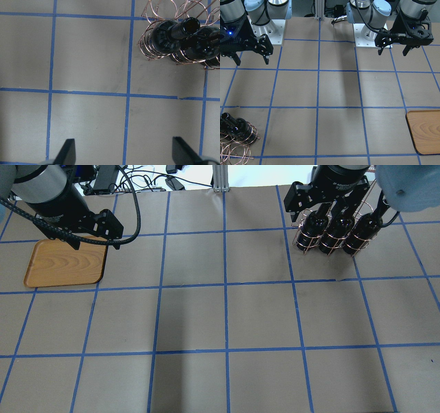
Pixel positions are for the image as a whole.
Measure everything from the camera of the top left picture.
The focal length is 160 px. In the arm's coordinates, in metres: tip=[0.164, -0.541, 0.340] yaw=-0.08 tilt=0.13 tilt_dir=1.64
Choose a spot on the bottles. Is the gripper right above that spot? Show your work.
Bottles: pixel (168, 34)
Spot straight below the gripper: (117, 105)
Error right in the image ≈ 0.098 m
Error up in the image ≈ 0.153 m
Image right, in the arm's axes = (cos(yaw), sin(yaw)) = (cos(-0.08), sin(-0.08)) = (0.997, -0.080)
Image up, in the arm's axes = (-sin(yaw), cos(yaw)) = (0.080, 0.997)
Move = error right × image right + error up × image up = 0.098 × (0.997, -0.080) + 0.153 × (0.080, 0.997) = (0.110, 0.145) m
Target = tip + move = (0.164, -0.541) + (0.110, 0.145) = (0.274, -0.396) m
Distance to move = √(0.110² + 0.145²) = 0.182 m
Lined up (within 0.02 m)? 0.182 ≥ 0.02, so no
